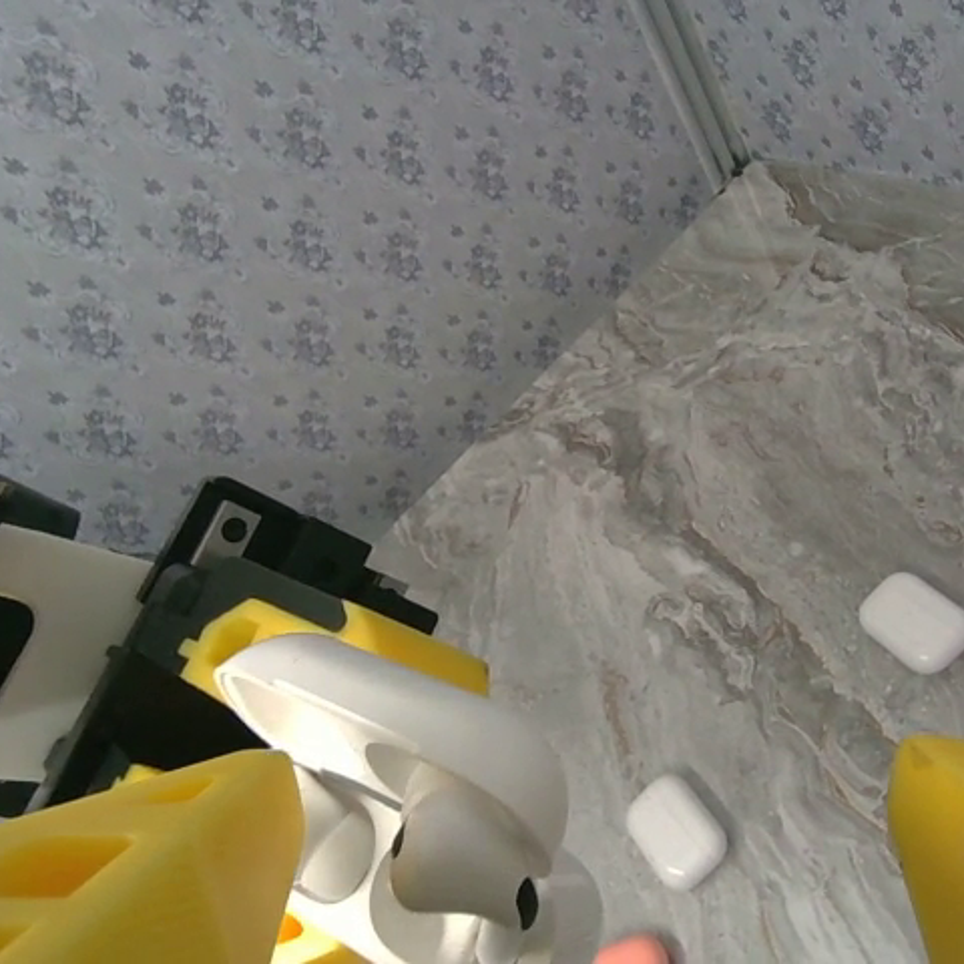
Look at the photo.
Operator: If the small white case at (x=910, y=617) gets towed away from the middle of the image, which side goes last, left or right?
Robot: left
Operator: Is the left half of the image free of the small white case at (x=910, y=617)?
Robot: yes
